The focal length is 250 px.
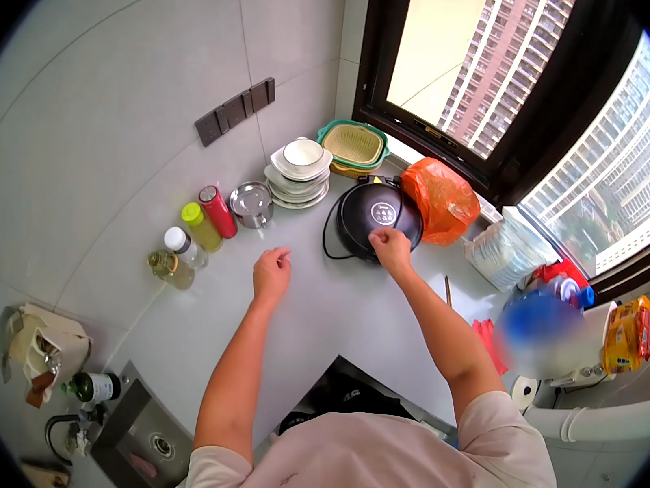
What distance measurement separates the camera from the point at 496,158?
707 millimetres

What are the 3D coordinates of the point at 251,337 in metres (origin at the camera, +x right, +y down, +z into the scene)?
(-0.128, 0.161, 0.400)

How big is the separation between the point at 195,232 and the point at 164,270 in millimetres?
177

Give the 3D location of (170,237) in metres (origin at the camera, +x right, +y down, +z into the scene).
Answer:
(-0.410, -0.019, 0.572)

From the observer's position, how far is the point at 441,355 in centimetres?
39.9

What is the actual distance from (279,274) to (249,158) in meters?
0.463

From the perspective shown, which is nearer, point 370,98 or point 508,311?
point 508,311

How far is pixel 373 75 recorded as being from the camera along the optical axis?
0.790 meters

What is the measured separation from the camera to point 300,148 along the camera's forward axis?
762 mm

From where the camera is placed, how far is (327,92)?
33.39 inches

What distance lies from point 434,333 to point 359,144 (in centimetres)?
78.3

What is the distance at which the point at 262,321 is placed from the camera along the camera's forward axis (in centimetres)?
43.5

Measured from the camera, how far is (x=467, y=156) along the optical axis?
0.793 m

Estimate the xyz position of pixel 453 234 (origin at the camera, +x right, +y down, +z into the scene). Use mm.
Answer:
(441, -33, 776)

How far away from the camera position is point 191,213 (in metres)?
0.611

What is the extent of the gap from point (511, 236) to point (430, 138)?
18.96 inches

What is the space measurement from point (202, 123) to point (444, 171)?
740mm

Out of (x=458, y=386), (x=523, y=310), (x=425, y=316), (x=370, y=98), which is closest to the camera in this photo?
(x=458, y=386)

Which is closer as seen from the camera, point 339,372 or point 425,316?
point 425,316

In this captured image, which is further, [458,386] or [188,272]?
[188,272]

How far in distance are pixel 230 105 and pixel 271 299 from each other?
0.493 metres

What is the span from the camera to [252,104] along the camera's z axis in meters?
0.602

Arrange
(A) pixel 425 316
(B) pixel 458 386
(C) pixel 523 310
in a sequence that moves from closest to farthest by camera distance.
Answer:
(B) pixel 458 386 → (A) pixel 425 316 → (C) pixel 523 310
